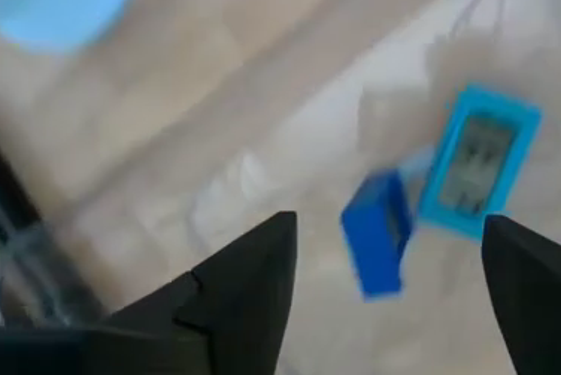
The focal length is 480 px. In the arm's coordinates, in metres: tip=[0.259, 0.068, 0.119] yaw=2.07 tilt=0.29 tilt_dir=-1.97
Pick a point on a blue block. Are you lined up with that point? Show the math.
Blue block: pixel (376, 218)
Where the gripper would land: (412, 156)
Gap right in the image ≈ -0.010 m
Gap up in the image ≈ -0.015 m
Image right, in the arm's axes = (cos(yaw), sin(yaw)) = (cos(2.07), sin(2.07)) = (-0.479, 0.878)
Image up, in the arm's axes = (-sin(yaw), cos(yaw)) = (-0.878, -0.479)
Move = gap right × image right + gap up × image up = -0.010 × (-0.479, 0.878) + (-0.015) × (-0.878, -0.479) = (0.018, -0.002) m
Goal = tip + move = (0.259, 0.068) + (0.018, -0.002) = (0.277, 0.066) m
Length of the move = √(0.018² + (-0.002)²) = 0.018 m
Lined up (within 0.02 m)? 0.018 < 0.02, so yes
